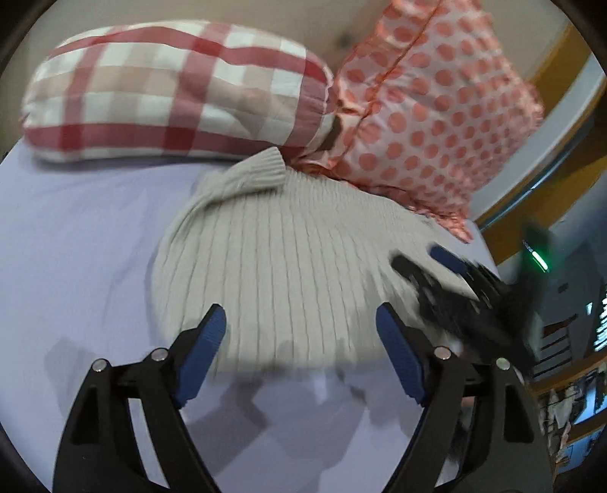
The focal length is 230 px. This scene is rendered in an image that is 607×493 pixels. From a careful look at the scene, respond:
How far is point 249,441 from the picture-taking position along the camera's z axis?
0.434 feet

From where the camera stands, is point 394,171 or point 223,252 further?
point 394,171

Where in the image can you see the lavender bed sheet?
(76, 235)

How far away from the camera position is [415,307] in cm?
24.3

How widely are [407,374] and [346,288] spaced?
0.142 m

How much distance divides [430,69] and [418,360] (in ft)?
1.096

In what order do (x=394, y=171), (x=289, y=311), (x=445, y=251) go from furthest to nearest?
1. (x=394, y=171)
2. (x=445, y=251)
3. (x=289, y=311)

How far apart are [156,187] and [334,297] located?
20.7 centimetres

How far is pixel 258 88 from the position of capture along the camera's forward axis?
194mm

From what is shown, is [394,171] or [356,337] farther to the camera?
[394,171]

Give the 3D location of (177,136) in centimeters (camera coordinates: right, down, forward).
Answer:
(-12.8, -11.6, 19.5)

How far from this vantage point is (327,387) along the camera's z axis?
179 millimetres

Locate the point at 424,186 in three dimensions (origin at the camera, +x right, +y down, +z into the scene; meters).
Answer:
(0.216, -0.112, 0.361)

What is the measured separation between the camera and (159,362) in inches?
2.59

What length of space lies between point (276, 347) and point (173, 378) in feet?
0.358

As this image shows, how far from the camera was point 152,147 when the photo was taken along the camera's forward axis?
0.193 m

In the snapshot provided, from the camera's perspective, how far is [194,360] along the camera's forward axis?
0.076 m

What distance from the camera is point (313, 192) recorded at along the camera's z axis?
294 mm
